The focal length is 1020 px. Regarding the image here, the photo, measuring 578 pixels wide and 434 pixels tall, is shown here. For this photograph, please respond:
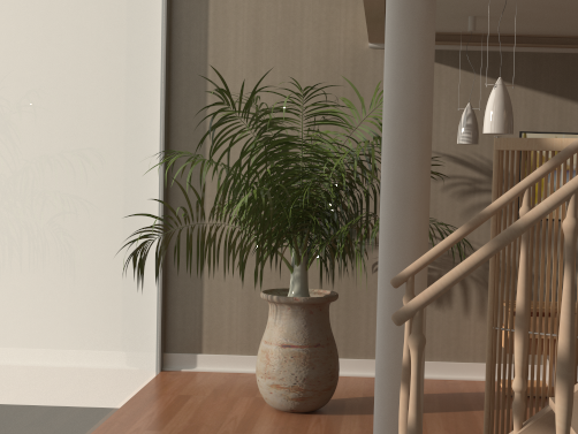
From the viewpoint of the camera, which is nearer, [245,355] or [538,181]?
[538,181]

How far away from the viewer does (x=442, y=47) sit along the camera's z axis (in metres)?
7.23

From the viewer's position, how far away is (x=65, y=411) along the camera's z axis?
530 cm

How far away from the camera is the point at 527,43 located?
713 centimetres

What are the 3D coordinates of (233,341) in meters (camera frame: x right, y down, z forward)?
(-0.40, 0.91, 7.49)

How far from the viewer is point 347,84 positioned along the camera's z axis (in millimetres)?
7329

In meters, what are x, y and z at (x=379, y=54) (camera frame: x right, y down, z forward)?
(0.65, -1.16, 7.30)

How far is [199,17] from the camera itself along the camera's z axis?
7.41m

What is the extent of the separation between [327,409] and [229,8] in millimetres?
2958

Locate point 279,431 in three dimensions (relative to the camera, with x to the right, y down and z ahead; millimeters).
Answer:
(-54, 1219, 5811)

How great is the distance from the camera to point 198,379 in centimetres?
720

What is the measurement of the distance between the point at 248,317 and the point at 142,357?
898 mm

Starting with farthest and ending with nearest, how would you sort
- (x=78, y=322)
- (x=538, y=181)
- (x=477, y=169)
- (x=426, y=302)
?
(x=477, y=169) > (x=78, y=322) > (x=538, y=181) > (x=426, y=302)

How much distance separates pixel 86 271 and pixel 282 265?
210 cm

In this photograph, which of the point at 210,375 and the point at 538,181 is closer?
the point at 538,181

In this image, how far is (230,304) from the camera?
7481mm

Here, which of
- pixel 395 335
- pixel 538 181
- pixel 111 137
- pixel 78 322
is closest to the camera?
pixel 538 181

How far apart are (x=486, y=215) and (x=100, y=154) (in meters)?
2.78

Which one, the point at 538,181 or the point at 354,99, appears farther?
the point at 354,99

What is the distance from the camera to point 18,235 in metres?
4.58

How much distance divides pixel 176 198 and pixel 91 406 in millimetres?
2108

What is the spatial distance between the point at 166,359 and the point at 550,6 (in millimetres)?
3710

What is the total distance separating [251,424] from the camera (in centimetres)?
596
